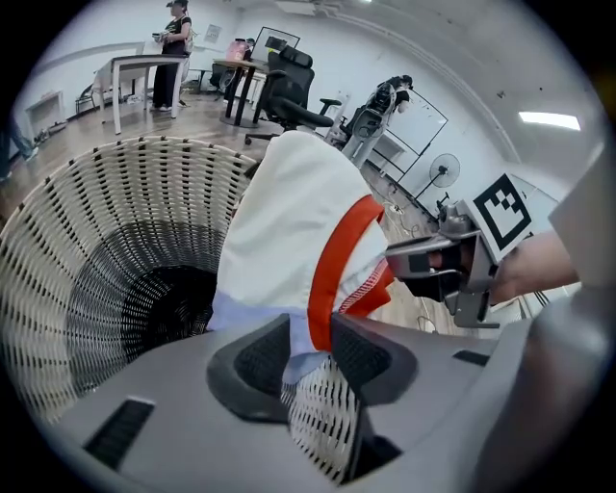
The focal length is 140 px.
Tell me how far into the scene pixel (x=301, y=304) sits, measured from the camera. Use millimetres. 108 millimetres
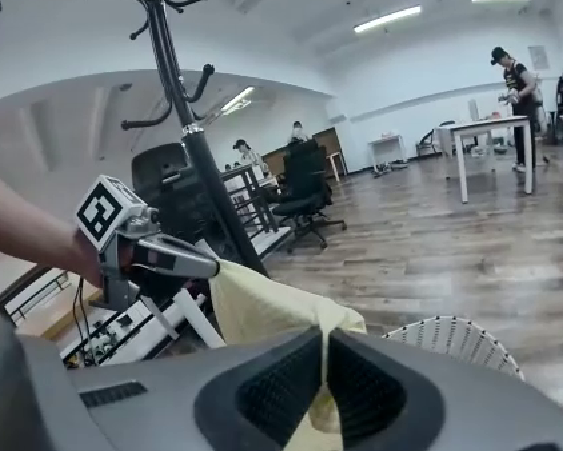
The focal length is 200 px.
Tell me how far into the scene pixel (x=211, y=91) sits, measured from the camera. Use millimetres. 4645 millimetres
